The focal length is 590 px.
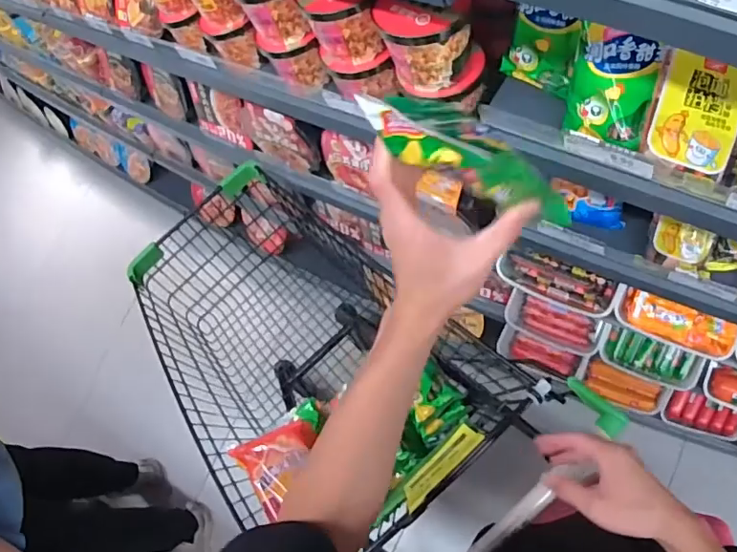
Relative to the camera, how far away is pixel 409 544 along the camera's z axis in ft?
4.640

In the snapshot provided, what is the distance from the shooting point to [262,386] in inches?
50.36

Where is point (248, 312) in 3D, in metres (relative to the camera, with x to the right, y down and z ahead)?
(-0.272, 0.086, 1.317)

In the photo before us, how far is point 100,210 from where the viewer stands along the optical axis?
2.104m

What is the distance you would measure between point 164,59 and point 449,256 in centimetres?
83.2

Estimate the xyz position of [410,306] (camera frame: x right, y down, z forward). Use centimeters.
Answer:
(3.3, 2.4, 46.8)

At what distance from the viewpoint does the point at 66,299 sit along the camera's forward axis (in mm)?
2203

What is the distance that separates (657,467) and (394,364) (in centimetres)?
129.2

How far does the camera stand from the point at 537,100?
63.1 centimetres

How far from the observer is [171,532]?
5.056 feet

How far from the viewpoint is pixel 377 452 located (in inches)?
19.01

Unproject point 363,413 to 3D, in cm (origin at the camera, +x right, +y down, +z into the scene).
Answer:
(-0.8, 11.1, 47.2)

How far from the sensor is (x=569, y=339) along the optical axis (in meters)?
1.183

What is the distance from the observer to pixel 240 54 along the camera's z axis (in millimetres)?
848
